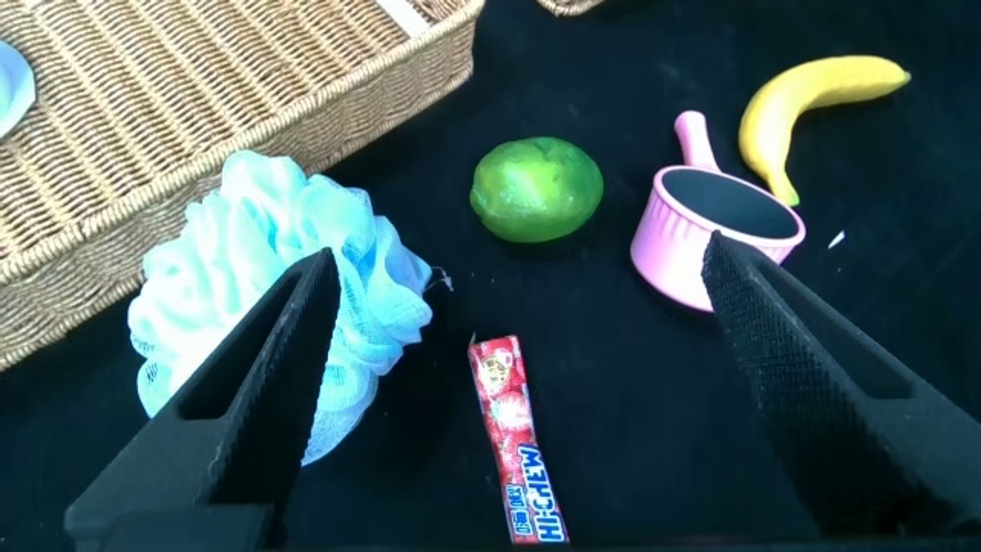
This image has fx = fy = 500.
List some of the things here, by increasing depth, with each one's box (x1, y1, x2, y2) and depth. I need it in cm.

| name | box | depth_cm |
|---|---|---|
| light blue bath pouf | [129, 150, 432, 465] | 20.5 |
| red candy pack | [469, 336, 569, 544] | 25.8 |
| green lime | [469, 136, 604, 242] | 28.1 |
| pink toy pot | [632, 112, 805, 311] | 31.3 |
| wicker basket | [0, 0, 483, 370] | 31.9 |
| yellow banana | [740, 55, 910, 205] | 35.5 |

